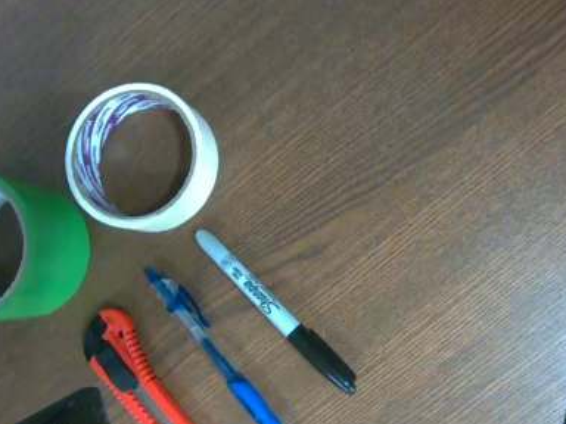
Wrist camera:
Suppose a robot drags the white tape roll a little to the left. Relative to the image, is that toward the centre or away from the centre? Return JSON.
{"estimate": "away from the centre"}
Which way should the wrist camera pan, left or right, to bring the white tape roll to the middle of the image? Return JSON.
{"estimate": "left"}
